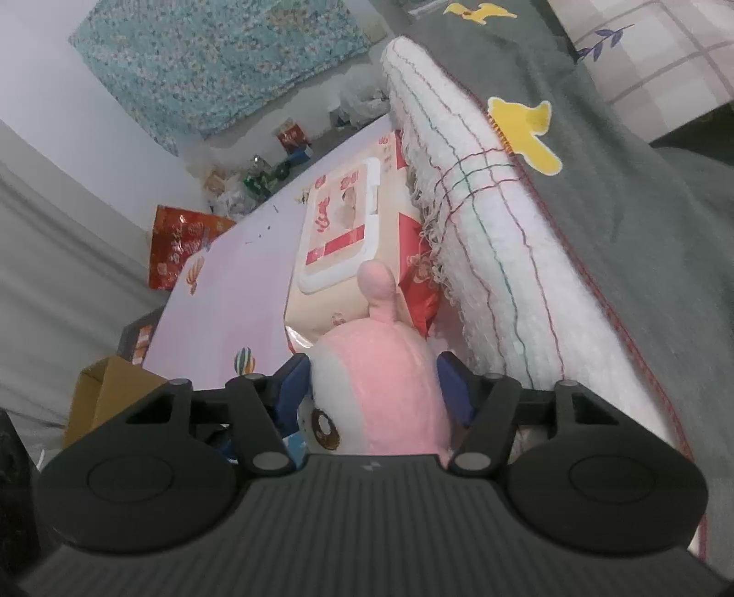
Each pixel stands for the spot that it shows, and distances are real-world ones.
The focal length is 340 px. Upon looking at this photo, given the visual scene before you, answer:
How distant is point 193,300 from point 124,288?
1.441 meters

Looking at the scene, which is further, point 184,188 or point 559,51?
point 184,188

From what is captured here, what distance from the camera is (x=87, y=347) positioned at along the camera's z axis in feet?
3.965

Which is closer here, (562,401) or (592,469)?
(592,469)

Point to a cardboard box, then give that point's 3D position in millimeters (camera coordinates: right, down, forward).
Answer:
[101, 391], at (-317, 123, 289)

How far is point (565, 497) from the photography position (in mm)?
43

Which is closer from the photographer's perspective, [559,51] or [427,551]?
[427,551]

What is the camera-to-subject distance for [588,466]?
4.9cm

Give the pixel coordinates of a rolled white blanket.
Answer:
(482, 221)

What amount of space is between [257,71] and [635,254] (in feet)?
5.581

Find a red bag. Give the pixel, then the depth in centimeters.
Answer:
(184, 244), 147.3 centimeters

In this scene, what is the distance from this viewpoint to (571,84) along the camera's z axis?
7.65 inches

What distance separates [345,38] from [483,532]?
5.428ft

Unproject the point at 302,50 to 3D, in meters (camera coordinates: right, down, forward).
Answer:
(-0.327, -1.067, 1.264)

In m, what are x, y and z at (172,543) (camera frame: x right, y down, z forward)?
(-0.030, 0.039, 0.033)

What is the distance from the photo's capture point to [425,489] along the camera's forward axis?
0.165 ft

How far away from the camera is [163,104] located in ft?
4.510

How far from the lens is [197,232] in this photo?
4.889 feet

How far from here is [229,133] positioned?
1607 millimetres

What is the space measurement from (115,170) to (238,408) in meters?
1.875
